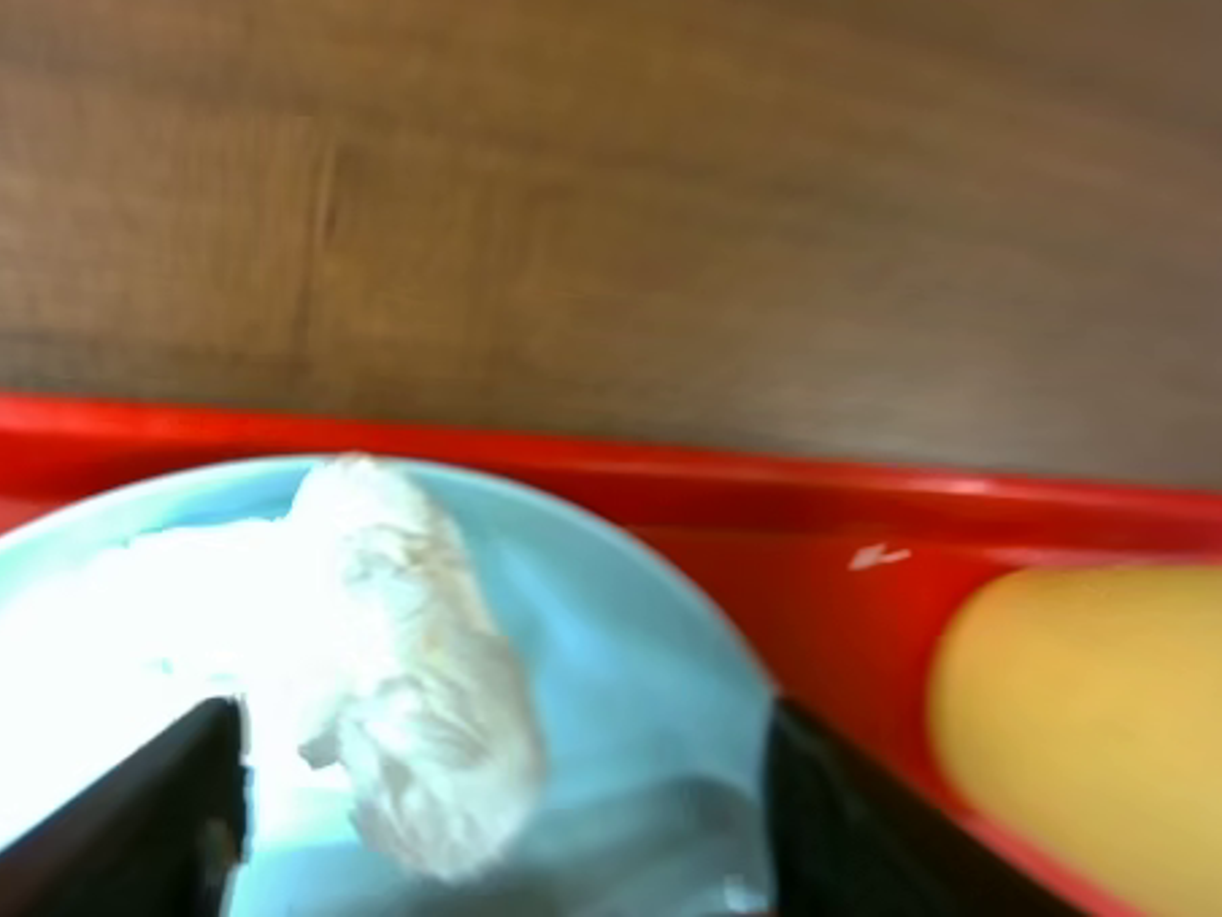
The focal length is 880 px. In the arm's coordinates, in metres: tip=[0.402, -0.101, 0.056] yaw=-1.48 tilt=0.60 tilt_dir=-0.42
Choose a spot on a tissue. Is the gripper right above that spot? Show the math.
Tissue: at (417, 653)
Where the gripper would land: (489, 733)
Offset right in the image ≈ -0.007 m
Offset up in the image ≈ 0.008 m
Image right, in the arm's axes = (cos(yaw), sin(yaw)) = (cos(-1.48), sin(-1.48)) = (0.091, -0.996)
Image up, in the arm's axes = (-sin(yaw), cos(yaw)) = (0.996, 0.091)
Move = offset right × image right + offset up × image up = -0.007 × (0.091, -0.996) + 0.008 × (0.996, 0.091) = (0.007, 0.008) m
Target = tip + move = (0.402, -0.101) + (0.007, 0.008) = (0.409, -0.093) m
Length of the move = √(0.007² + 0.008²) = 0.011 m
Lined up (within 0.02 m)? 0.011 < 0.02, so yes
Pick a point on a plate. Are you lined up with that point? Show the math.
Plate: at (650, 680)
Where the gripper would land: (489, 733)
Offset right in the image ≈ 0.041 m
Offset up in the image ≈ -0.006 m, after correcting for the viewing angle (in raw pixels, the point is above the landing spot)
Image right, in the arm's axes = (cos(yaw), sin(yaw)) = (cos(-1.48), sin(-1.48)) = (0.091, -0.996)
Image up, in the arm's axes = (-sin(yaw), cos(yaw)) = (0.996, 0.091)
Move = offset right × image right + offset up × image up = 0.041 × (0.091, -0.996) + (-0.006) × (0.996, 0.091) = (-0.002, -0.041) m
Target = tip + move = (0.402, -0.101) + (-0.002, -0.041) = (0.400, -0.142) m
Length of the move = √((-0.002)² + (-0.041)²) = 0.041 m
Lined up (within 0.02 m)? 0.041 ≥ 0.02, so no
